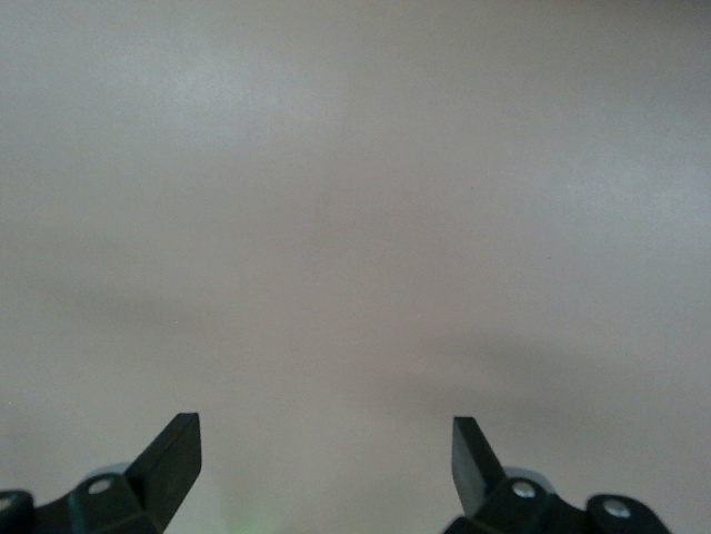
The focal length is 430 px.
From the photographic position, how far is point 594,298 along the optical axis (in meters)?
0.527

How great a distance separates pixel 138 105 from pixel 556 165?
508 millimetres

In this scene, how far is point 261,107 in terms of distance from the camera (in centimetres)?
51.3

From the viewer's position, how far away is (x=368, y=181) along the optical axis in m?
0.521

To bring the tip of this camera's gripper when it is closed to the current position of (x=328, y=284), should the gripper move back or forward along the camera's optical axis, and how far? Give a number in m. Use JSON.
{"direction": "forward", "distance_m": 0.382}

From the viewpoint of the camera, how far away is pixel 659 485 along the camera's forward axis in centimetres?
56.1

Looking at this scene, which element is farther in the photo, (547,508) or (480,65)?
(480,65)

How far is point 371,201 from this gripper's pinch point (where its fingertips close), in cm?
38.9

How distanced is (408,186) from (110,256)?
0.393 metres

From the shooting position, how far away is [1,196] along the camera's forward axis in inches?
21.60

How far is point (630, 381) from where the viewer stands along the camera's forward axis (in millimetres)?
540

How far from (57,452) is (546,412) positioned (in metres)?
0.680

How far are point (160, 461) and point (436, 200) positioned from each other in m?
0.449

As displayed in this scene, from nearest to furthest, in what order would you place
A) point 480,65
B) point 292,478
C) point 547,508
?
point 547,508 → point 480,65 → point 292,478

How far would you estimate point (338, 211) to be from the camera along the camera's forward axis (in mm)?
529

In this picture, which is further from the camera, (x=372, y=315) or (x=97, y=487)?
(x=372, y=315)

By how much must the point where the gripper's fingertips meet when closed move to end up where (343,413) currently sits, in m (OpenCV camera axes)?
(-0.009, 0.133, 0.411)

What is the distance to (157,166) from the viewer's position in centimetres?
53.2

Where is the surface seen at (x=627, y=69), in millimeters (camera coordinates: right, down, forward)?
(305, -226, 482)

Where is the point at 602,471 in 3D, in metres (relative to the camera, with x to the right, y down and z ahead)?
(0.323, 0.267, 0.563)

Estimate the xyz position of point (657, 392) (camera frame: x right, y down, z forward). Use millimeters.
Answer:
(379, 156, 540)

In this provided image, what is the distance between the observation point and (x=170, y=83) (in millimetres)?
514

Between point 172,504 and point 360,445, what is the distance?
0.486 meters

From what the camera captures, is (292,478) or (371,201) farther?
(292,478)

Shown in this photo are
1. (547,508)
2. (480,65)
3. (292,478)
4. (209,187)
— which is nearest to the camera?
(547,508)

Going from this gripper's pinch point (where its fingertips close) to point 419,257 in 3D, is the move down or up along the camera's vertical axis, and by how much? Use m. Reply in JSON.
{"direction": "up", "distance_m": 0.074}

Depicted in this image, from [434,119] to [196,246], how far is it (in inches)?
13.13
